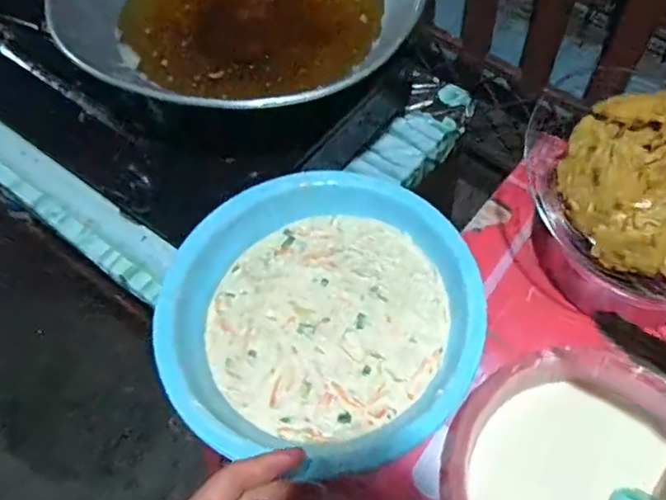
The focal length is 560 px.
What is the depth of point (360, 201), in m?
0.475
